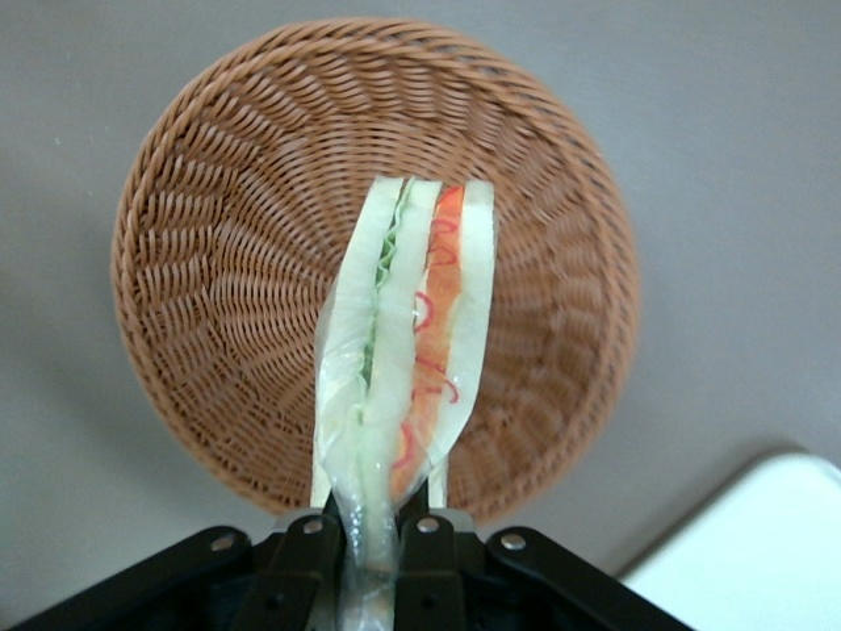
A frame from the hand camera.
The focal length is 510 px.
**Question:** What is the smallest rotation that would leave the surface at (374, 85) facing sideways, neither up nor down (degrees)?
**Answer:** about 26°

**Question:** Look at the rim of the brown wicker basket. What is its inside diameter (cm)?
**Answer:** about 27 centimetres

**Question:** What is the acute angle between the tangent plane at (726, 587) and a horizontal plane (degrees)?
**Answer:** about 0°

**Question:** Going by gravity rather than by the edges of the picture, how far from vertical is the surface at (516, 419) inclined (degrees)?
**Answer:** about 34°

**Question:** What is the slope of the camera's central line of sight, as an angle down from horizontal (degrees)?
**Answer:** about 74°

